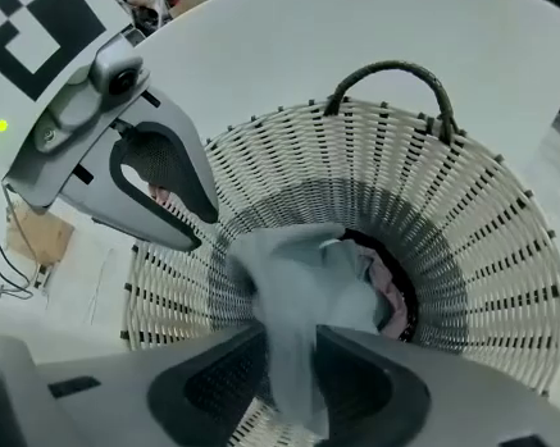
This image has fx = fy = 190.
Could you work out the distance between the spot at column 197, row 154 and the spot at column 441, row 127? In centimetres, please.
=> 22.1
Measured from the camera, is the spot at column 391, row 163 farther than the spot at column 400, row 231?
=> no
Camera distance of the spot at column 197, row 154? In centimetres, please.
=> 14.5
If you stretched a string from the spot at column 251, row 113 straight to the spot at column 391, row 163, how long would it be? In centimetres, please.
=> 75.3
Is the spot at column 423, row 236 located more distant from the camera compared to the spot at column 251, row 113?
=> no
